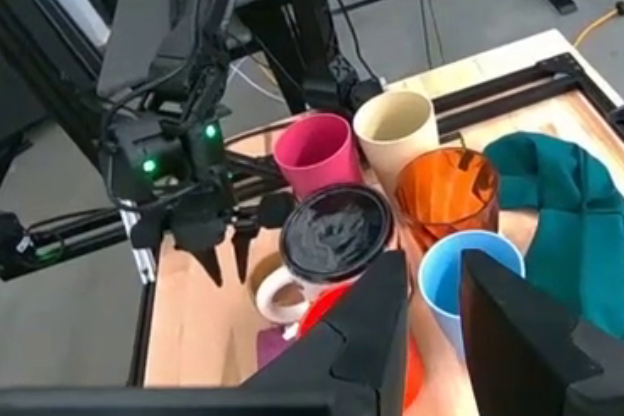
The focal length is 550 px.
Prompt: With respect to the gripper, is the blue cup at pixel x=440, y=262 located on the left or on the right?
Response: Right

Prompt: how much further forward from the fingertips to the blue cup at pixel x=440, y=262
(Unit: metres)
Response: 0.283 metres

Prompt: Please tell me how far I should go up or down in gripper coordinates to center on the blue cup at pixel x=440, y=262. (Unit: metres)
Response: Down: 0.158 metres

